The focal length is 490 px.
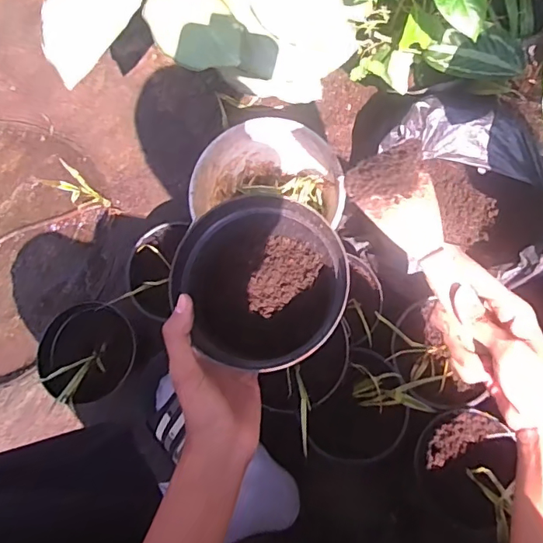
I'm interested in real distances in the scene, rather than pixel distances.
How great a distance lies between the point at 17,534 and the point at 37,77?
2.546 ft

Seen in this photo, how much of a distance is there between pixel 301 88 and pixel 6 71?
64.6 cm

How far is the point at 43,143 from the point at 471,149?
743mm

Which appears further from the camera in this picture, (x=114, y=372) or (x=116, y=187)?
(x=116, y=187)

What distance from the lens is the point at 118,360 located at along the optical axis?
696mm

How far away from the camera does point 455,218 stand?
0.746m

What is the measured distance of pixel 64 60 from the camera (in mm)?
533

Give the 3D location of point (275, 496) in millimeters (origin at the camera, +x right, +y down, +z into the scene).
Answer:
(9, 267, 658)

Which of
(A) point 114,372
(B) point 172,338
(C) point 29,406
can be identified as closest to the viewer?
(B) point 172,338

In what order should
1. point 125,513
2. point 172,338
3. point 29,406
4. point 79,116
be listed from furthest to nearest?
point 79,116, point 29,406, point 125,513, point 172,338

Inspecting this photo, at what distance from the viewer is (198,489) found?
402 millimetres

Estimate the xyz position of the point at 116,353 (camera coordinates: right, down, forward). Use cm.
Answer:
(-20.3, 10.0, 69.6)

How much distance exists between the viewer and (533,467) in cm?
39.2

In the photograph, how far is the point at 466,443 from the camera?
633mm

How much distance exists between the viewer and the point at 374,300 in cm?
66.0

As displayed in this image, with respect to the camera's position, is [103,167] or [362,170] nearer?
[362,170]

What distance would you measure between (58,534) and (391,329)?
40.3 centimetres

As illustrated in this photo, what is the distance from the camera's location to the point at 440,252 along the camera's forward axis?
1.367 feet

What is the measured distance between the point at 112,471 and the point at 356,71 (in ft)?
1.740

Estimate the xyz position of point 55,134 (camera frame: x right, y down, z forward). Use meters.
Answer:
(-0.391, -0.257, 0.894)

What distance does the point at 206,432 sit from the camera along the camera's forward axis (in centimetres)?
40.4

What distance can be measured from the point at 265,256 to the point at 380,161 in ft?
0.484

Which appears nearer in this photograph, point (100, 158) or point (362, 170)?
point (362, 170)
